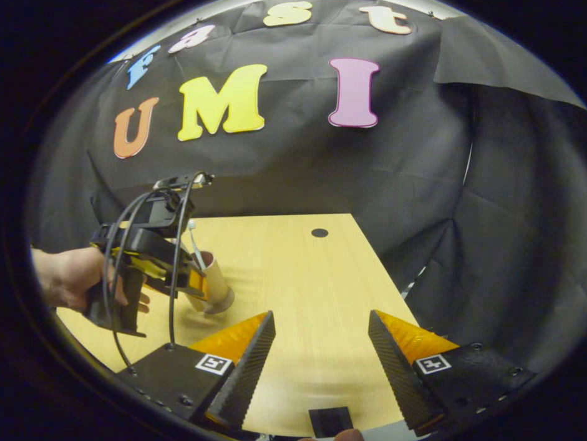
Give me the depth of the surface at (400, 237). roughly 71.7 centimetres
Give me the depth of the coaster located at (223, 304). roughly 34.8 centimetres
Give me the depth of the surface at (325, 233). roughly 62.5 centimetres
